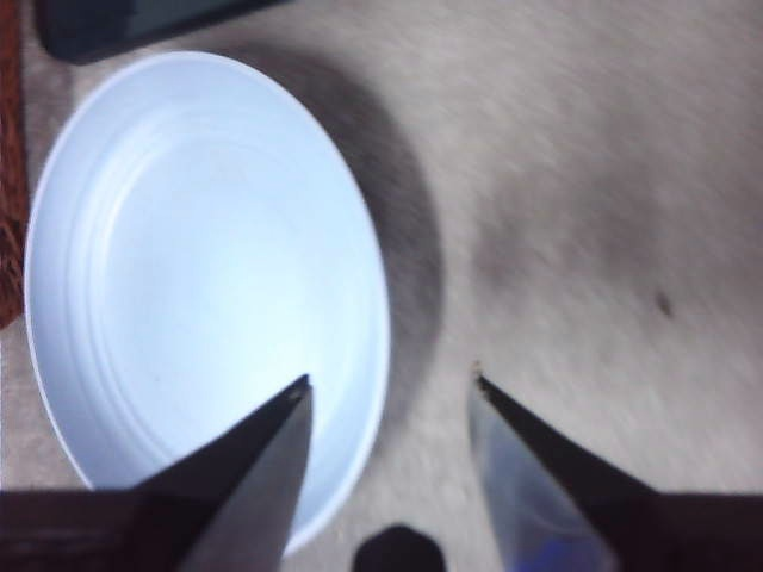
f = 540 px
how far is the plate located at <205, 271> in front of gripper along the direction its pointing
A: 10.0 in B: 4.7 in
B

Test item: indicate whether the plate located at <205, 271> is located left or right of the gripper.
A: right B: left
B

